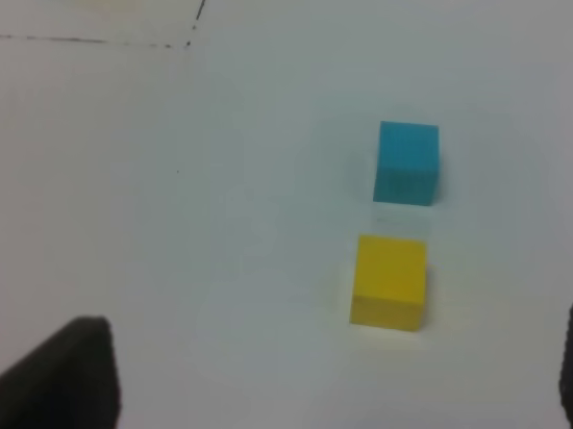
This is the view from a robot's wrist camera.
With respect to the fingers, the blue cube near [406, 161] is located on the right.
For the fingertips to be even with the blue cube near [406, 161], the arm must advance 27.8 cm.
